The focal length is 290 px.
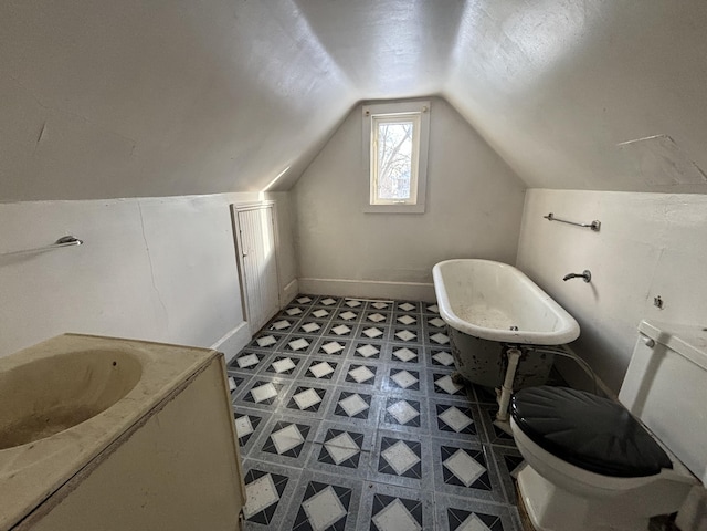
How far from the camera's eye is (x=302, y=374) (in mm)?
2066

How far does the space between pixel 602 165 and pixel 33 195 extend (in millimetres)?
2390

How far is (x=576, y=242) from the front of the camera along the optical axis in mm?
1874

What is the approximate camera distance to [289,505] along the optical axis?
1216 mm

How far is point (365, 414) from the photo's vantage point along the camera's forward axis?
170 cm

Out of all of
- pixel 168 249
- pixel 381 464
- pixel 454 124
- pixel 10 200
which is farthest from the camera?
pixel 454 124

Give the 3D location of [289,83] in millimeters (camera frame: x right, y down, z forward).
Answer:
(-339, -969, 1564)

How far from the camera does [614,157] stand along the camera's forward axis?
1301 mm

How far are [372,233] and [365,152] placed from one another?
32.8 inches

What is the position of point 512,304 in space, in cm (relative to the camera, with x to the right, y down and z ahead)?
(131, 32, 242)

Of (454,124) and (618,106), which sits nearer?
(618,106)

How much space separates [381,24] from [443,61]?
671mm

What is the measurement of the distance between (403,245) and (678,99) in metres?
2.34

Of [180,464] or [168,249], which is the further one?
[168,249]

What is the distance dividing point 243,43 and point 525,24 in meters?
1.05

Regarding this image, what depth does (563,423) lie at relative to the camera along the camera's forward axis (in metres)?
0.98

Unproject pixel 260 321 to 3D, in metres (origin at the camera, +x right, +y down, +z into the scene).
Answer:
(-0.85, 0.51, 2.66)

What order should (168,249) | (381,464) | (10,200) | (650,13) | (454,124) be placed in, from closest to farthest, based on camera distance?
(650,13)
(10,200)
(381,464)
(168,249)
(454,124)

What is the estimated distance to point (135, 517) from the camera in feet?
2.04

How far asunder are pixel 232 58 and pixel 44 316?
122 centimetres

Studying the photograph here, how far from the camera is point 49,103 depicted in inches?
32.4

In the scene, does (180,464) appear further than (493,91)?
No

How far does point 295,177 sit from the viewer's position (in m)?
3.06
